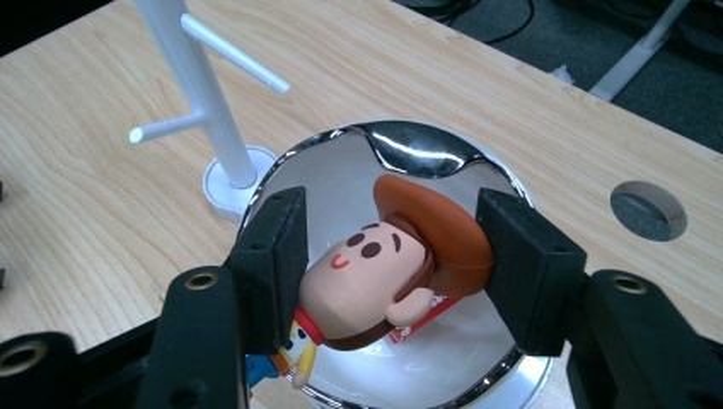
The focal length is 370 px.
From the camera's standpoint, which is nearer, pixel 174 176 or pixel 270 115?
pixel 174 176

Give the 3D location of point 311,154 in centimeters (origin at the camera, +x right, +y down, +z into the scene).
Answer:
(-2.2, -2.3, 16.8)

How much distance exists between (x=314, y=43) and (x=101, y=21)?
238 mm

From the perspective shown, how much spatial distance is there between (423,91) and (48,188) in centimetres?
31.5

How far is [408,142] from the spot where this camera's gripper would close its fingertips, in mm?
51

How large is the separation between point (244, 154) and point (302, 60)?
0.497ft

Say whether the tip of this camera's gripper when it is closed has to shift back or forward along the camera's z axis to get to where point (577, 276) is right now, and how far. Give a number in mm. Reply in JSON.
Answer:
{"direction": "back", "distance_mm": 43}

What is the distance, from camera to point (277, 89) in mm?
178

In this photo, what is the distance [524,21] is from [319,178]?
1559 millimetres

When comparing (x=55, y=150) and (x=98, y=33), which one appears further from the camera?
(x=98, y=33)

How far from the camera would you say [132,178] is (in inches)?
11.36

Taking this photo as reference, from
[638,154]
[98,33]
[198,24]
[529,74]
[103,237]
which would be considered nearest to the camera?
[198,24]

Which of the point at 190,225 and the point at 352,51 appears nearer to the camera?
the point at 190,225

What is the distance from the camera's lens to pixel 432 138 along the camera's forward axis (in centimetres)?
14.9

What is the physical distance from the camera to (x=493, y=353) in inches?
5.78

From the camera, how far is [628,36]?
4.472 ft

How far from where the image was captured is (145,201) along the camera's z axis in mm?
277

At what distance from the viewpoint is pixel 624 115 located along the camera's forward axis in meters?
0.308

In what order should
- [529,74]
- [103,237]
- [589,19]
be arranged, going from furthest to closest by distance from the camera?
[589,19]
[529,74]
[103,237]

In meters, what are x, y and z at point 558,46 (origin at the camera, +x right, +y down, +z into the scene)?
(0.727, -0.581, 1.344)

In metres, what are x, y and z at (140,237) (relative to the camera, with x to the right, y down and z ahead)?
(-0.156, 0.023, 0.262)

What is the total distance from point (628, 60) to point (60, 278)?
1.593 m

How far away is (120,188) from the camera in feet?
0.931

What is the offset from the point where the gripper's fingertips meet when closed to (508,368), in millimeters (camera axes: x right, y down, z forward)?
(43, 49, 17)

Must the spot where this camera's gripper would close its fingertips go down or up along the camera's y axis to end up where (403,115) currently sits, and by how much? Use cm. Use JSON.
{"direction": "up", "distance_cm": 8.5}

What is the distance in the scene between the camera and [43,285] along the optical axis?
0.808 feet

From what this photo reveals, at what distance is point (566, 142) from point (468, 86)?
0.096 meters
